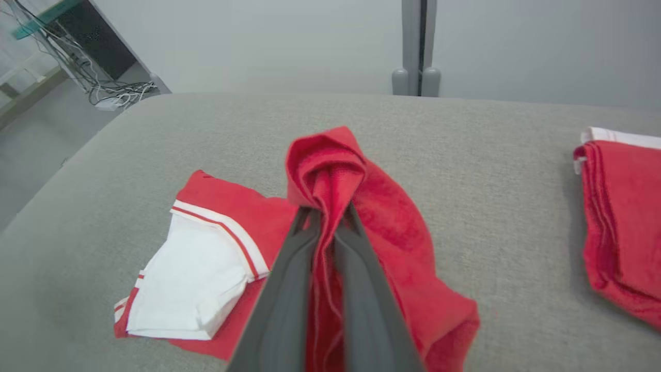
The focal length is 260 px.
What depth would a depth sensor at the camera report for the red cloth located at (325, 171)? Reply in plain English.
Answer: 99 mm.
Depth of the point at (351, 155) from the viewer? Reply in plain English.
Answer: Approximately 97 mm.
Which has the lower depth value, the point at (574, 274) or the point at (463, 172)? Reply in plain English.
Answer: The point at (574, 274), it seems.
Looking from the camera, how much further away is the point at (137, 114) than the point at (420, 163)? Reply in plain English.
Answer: The point at (137, 114) is farther by 248 mm.
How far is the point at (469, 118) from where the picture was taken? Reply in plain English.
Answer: The camera is 308 mm from the point at (469, 118).
